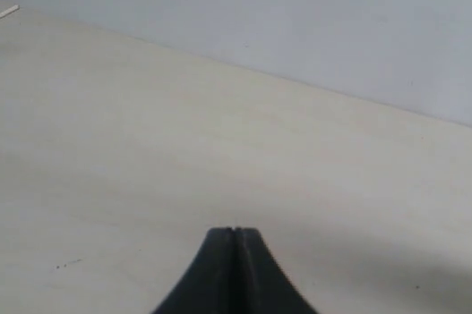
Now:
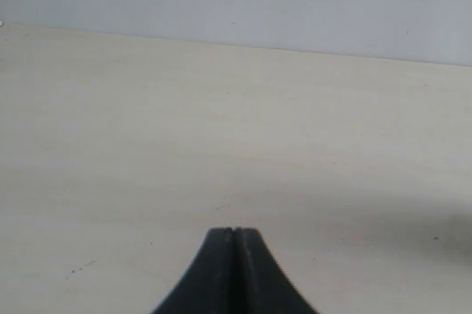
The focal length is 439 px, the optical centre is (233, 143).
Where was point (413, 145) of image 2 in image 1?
[404, 191]
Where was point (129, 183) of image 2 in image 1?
[125, 187]
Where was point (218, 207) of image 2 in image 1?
[210, 224]
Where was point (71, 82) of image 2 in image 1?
[79, 77]
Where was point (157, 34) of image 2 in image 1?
[169, 42]
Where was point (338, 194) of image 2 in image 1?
[328, 229]
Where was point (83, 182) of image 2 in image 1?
[80, 179]
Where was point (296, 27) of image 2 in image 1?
[306, 58]
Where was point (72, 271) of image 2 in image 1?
[59, 267]
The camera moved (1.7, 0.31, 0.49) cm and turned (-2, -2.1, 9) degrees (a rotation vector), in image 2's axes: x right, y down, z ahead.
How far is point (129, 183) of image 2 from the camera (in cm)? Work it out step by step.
Match in image 1: (125, 187)
Lens distortion: small
Without the rotation = (125, 187) rotated by (2, 2.1, -9) degrees = (149, 186)
Shift in x = 149 - 129 = 20 px
Pixels from centre = 149 - 233 = -84 px
Depth = (focal length * move right - pixels from centre * move ahead) / shift = (439 * 1.7 - (-84) * 0.49) / 20 = (746.3 - (-41.16)) / 20 = 787.46 / 20 = 39.4 cm
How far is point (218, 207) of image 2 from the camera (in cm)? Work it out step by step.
Match in image 1: (210, 224)
Lens distortion: small
Without the rotation = (210, 224) rotated by (2, 2.1, -9) degrees = (238, 210)
Shift in x = 238 - 218 = 20 px
Pixels from centre = 238 - 233 = 5 px
Depth = (focal length * move right - pixels from centre * move ahead) / shift = (439 * 1.7 - 5 * 0.49) / 20 = (746.3 - 2.45) / 20 = 743.85 / 20 = 37.2 cm
